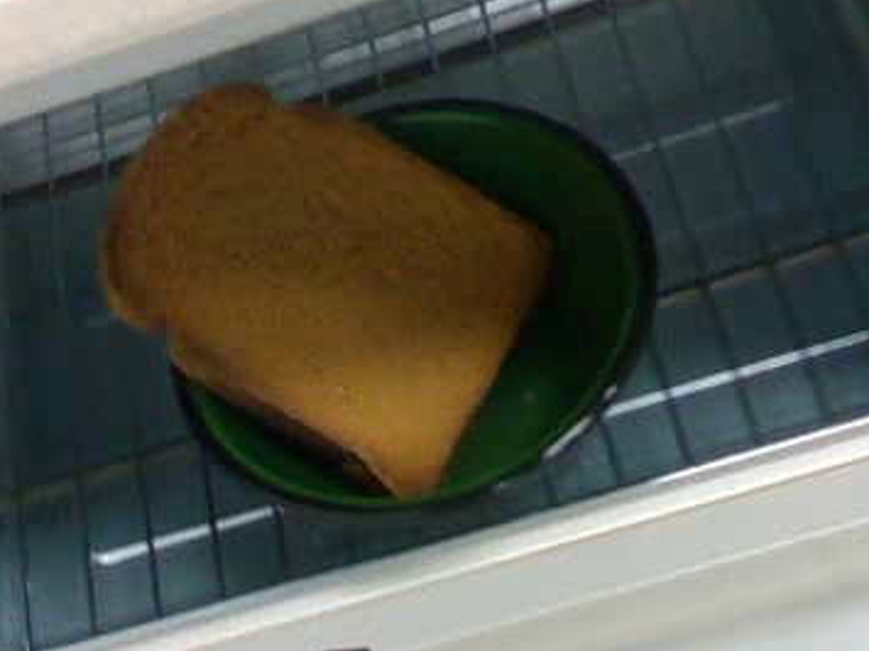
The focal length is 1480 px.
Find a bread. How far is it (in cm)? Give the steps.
Location: (326, 277)
Edge pixels: (130, 167), (496, 375)
Apparent span = sqrt((496 - 130)^2 + (375 - 167)^2) = 421 px
Actual span ≈ 14.0 cm
Distance = focal length * actual span / apparent span = 1480 * 14.0 / 421 = 49.2 cm
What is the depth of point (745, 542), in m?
0.50
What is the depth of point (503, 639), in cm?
50.7
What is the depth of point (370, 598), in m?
0.51
